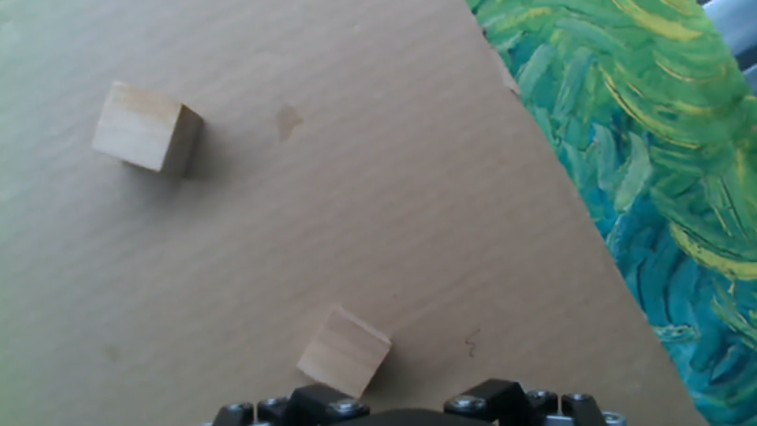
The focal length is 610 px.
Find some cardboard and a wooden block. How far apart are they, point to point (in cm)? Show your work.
Cardboard: at (373, 197), depth ≈ 29.2 cm
Wooden block: at (147, 130), depth ≈ 25.7 cm
Offset across the image ≈ 9.4 cm
Depth offset = 29.2 - 25.7 = 3.5 cm
Straight-line distance = sqrt(offset across the image^2 + depth offset^2) = sqrt(9.4^2 + 3.5^2) = 10.0 cm
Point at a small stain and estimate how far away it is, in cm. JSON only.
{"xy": [291, 119], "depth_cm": 29.1}
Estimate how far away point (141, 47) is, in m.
0.288
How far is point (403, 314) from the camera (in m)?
0.291
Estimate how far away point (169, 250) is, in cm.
28.5
